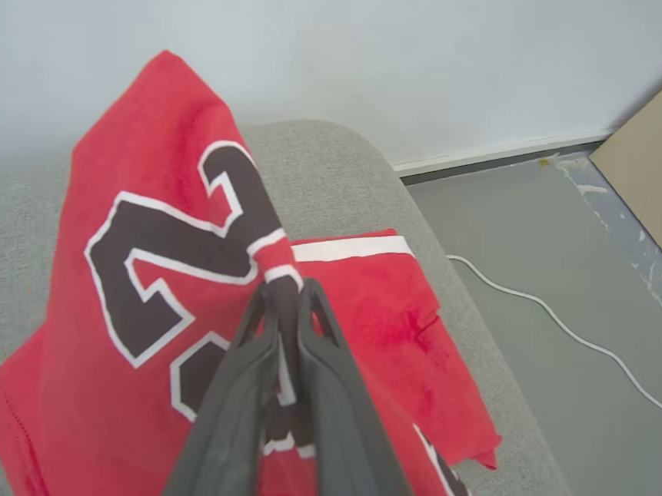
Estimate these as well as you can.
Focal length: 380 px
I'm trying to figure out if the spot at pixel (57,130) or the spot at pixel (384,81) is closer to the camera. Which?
the spot at pixel (57,130)
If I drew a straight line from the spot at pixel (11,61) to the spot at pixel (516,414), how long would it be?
0.548 metres
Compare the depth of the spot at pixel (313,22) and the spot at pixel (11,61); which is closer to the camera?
the spot at pixel (11,61)
